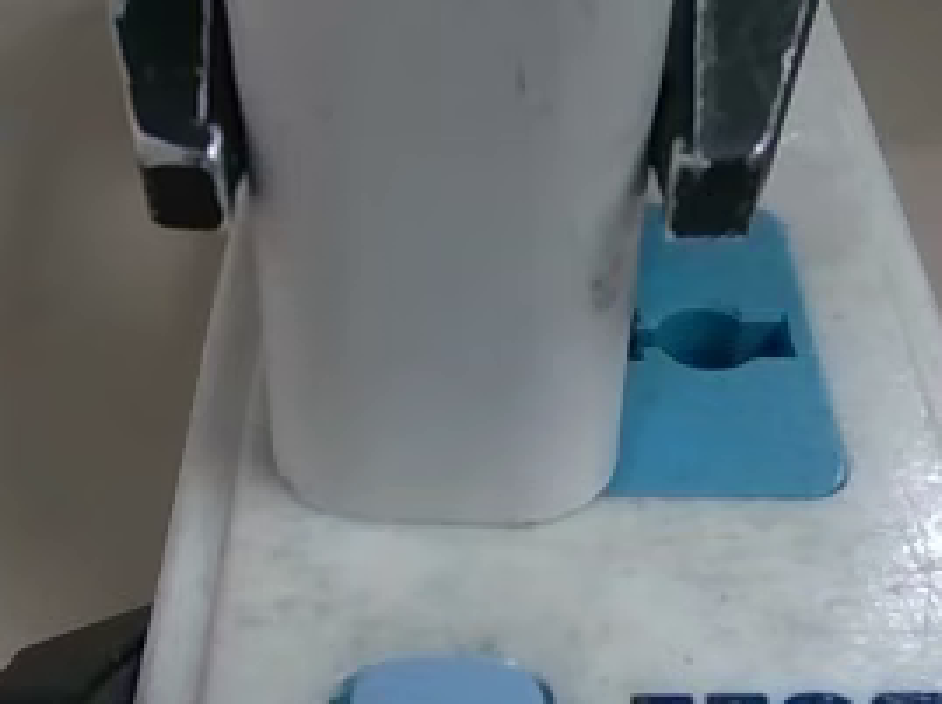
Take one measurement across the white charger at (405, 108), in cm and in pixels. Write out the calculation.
True span ≈ 2.1 cm
Endpoints: (243, 108), (653, 108)
Span in pixels = 653 - 243 = 410 px
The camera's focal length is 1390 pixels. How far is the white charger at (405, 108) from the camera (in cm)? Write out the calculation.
Distance from the camera = focal length × true span / span in pixels = 1390 × 2.1 / 410 = 7.1 cm
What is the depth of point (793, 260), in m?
0.106
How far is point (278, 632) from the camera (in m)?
0.083
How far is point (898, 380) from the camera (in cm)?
10.0
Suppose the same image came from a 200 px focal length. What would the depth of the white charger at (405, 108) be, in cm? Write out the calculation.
Distance from the camera = focal length × true span / span in pixels = 200 × 2.1 / 410 = 1.0 cm
